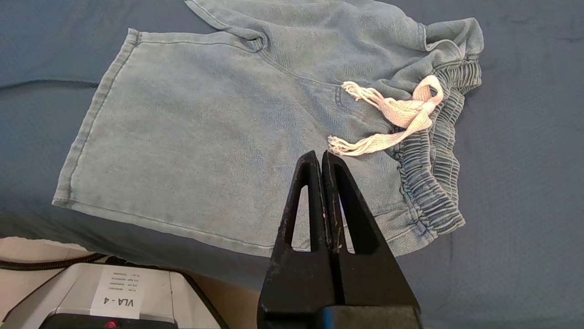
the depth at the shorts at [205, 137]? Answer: Its depth is about 349 mm.
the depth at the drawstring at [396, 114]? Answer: Its depth is about 330 mm.
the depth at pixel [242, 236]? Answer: Its depth is about 320 mm.
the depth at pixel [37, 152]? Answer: Its depth is about 373 mm.
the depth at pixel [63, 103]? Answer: Its depth is about 383 mm.
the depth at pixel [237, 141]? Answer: Its depth is about 345 mm.
